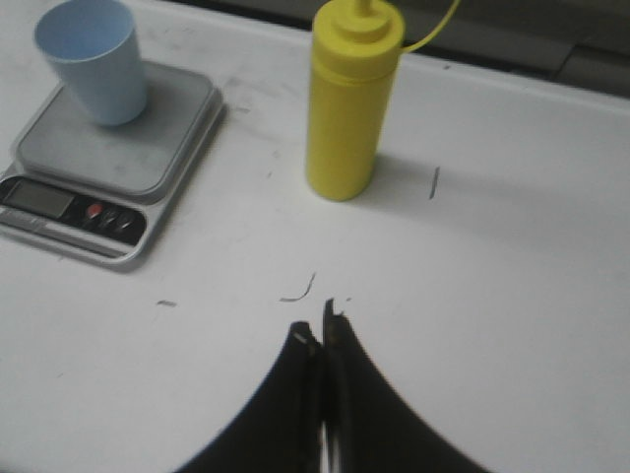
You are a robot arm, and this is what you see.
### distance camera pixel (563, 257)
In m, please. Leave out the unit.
0.429

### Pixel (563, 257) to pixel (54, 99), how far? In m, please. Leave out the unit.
0.483

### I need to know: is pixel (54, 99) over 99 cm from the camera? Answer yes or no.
No.

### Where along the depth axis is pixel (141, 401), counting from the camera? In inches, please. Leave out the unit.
14.1

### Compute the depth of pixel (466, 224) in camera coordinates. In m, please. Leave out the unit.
0.444

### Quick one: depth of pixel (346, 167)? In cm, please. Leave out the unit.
41.3

